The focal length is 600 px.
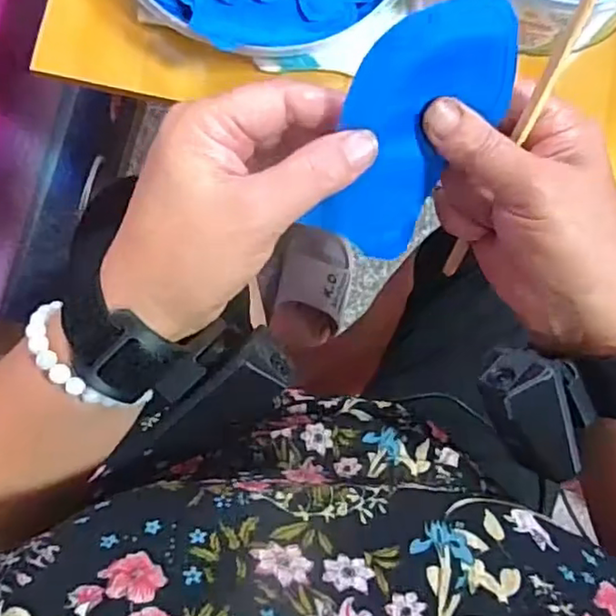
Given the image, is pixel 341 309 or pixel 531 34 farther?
pixel 341 309

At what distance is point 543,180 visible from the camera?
9.33 inches

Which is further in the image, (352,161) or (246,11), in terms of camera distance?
(246,11)

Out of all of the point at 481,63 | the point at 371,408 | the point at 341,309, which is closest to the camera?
the point at 481,63

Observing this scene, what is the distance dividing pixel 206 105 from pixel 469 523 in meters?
0.201

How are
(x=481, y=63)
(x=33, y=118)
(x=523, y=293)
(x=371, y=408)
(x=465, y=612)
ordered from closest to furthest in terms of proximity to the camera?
(x=465, y=612)
(x=481, y=63)
(x=523, y=293)
(x=371, y=408)
(x=33, y=118)

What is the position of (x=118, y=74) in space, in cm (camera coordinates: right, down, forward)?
(-14.0, -17.5, 45.3)

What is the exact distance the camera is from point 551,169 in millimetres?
238

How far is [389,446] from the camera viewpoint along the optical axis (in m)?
0.348

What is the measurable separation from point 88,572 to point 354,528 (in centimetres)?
9.9

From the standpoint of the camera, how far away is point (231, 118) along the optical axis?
0.796 ft

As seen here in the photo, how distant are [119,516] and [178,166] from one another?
0.442 feet

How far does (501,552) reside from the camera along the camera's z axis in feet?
0.771

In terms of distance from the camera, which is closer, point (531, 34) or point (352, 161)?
point (352, 161)

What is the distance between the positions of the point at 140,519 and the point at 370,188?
163 mm

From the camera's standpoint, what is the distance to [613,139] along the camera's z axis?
1.542 ft

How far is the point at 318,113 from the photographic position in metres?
0.250

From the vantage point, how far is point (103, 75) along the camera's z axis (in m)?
0.453

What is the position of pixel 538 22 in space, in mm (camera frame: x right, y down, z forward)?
(167, -206, 419)

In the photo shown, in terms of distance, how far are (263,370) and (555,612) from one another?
145 mm

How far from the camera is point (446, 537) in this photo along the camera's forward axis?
24.2 centimetres

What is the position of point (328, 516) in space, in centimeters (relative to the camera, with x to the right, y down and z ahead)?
(0.9, 8.5, 24.9)

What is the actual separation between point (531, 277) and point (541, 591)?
126 millimetres
